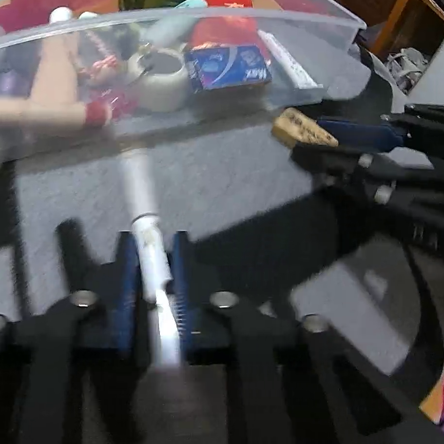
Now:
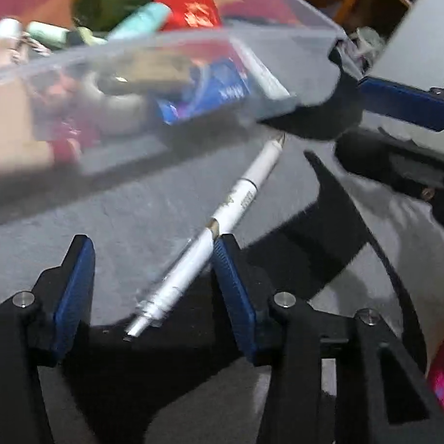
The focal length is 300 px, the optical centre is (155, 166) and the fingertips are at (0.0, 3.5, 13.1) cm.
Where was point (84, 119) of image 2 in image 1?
[123, 91]
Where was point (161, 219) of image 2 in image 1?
[183, 180]
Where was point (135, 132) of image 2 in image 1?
[169, 110]
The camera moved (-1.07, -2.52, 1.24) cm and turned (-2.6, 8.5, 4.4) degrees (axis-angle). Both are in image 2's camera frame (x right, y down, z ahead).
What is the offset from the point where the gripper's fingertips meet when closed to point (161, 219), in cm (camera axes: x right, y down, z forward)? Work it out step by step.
In image 1: (183, 180)
Lens distortion: small
Corrected for the turn = (183, 180) rotated by (2.6, -8.5, -4.4) degrees = (139, 166)
Shift in y = 166 − 219 = -53 px
Pixels from centre = 166 − 166 = 0 px
Depth = (focal length × move down − pixels from centre × move ahead) / shift = (300 × (-2.52) − 0 × 1.24) / (-53) = (-756 − 0) / (-53) = -756 / (-53) = 14.3 cm
Right of the camera = (x − centre x) × depth / focal length = (161 − 155) × 14.3 / 300 = 0.3 cm
Down from the camera = (y − centre y) × depth / focal length = (219 − 166) × 14.3 / 300 = 2.5 cm
Offset = (right, down, depth) − fingertips = (0.3, 2.5, 14.3) − (0.0, 3.5, 13.1) = (0.3, -1.0, 1.2) cm
Would the fingertips close on that exact spot? maybe
